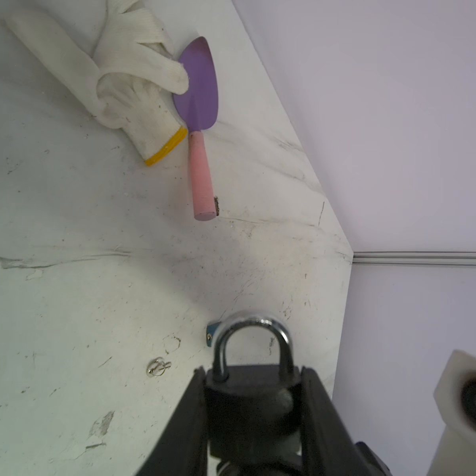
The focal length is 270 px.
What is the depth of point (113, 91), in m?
0.249
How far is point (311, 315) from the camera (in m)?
0.604
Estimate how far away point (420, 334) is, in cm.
71.3
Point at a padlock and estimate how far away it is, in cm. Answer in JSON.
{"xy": [251, 394], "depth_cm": 8.1}
